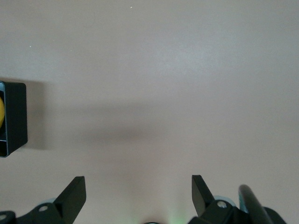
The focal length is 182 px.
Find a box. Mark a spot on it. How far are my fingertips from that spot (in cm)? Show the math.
Where the fingertips would meet: pixel (138, 178), depth ≈ 16.4 cm
Box: pixel (15, 116), depth ≈ 57.5 cm
Ahead = object depth - fingertip depth = 57.5 - 16.4 = 41.1 cm
Right of the fingertips ≈ -42.3 cm
Down from the fingertips ≈ -4.6 cm
Total distance = sqrt(ahead^2 + right^2 + down^2) = sqrt(41.1^2 + (-42.3)^2 + (-4.6)^2) = 59.2 cm
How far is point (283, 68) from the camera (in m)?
0.580
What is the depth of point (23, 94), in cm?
61.3
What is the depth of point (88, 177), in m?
0.688
